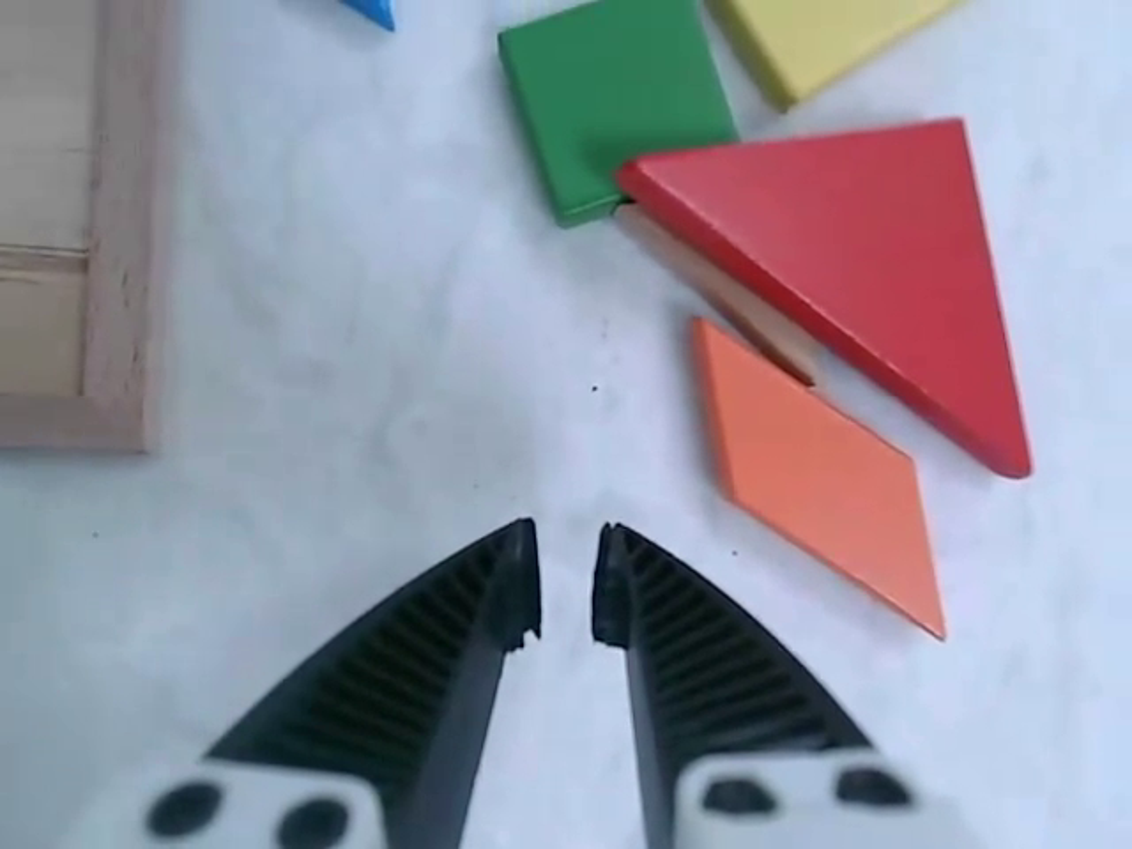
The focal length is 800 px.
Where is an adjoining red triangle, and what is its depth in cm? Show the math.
Location: (855, 230)
Opposite edges: (816, 334), (964, 134)
Apparent size = √((964 - 816)² + (334 - 134)²) = 249 px
True size ≈ 4.6 cm
Depth = focal length · true size / apparent size = 800 · 4.6 / 249 = 14.8 cm
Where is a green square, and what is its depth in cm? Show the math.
Location: (614, 80)
Opposite edges: (527, 132), (715, 69)
Apparent size = √((715 - 527)² + (132 - 69)²) = 198 px
True size ≈ 3.5 cm
Depth = focal length · true size / apparent size = 800 · 3.5 / 198 = 14.1 cm
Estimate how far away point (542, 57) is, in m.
0.14
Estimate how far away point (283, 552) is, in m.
0.15
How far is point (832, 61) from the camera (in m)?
0.14
